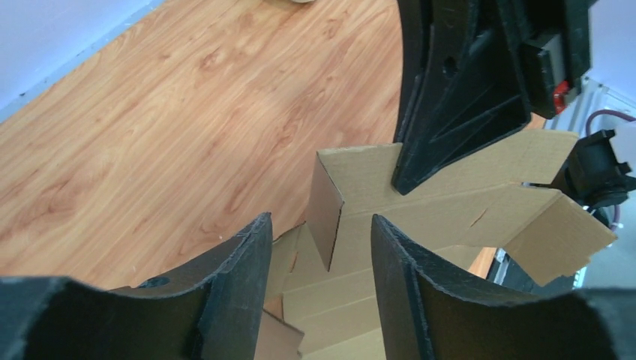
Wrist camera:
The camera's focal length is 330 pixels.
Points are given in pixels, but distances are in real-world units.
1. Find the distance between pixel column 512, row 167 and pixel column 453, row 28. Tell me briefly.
About 0.138 m, straight-line.
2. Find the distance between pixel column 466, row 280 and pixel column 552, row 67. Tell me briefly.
About 0.116 m, straight-line.
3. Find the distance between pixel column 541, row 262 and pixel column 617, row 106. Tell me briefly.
About 0.553 m, straight-line.
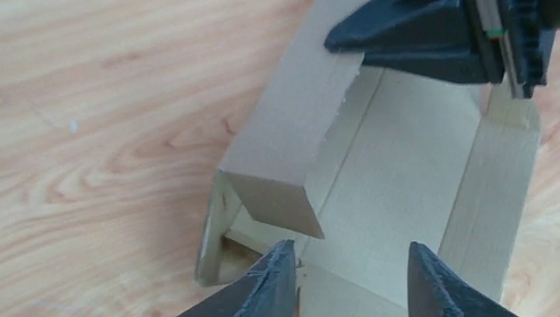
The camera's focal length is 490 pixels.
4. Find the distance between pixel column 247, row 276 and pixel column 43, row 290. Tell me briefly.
About 0.222 m, straight-line.
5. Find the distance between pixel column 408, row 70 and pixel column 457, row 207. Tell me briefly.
About 0.155 m, straight-line.
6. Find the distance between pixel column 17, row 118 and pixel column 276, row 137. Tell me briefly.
About 0.180 m, straight-line.
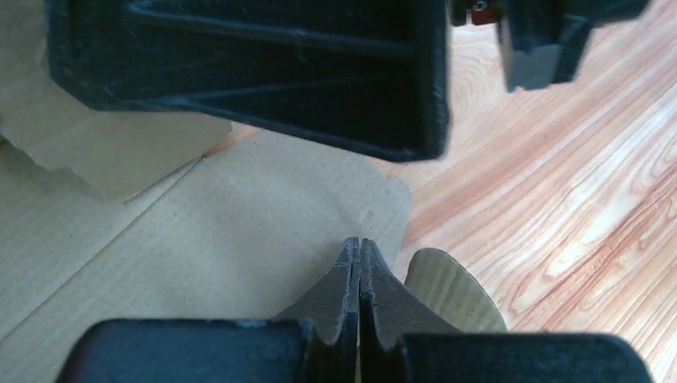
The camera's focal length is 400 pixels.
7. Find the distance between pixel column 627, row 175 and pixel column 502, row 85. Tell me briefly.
About 0.082 m, straight-line.
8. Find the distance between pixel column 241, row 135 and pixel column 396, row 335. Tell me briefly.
About 0.115 m, straight-line.
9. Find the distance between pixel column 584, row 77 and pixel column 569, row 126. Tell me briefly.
About 0.037 m, straight-line.
